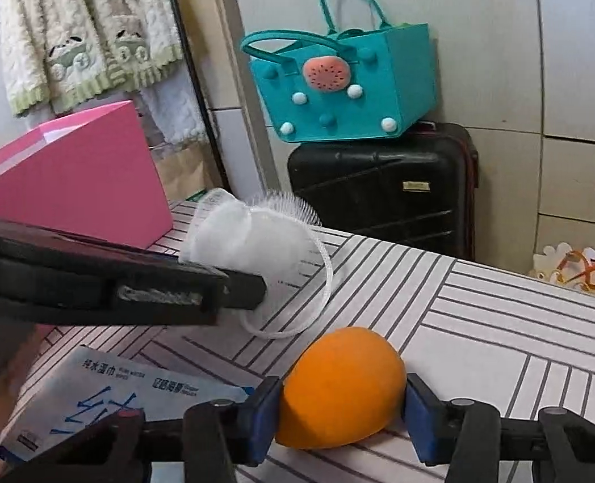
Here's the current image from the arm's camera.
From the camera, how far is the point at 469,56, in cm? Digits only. 75.0
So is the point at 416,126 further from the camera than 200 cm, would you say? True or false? False.
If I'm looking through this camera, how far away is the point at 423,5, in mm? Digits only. 739
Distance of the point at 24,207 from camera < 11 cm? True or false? False.
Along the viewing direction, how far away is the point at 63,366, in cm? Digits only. 20.1
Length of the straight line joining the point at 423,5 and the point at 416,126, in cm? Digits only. 26.3
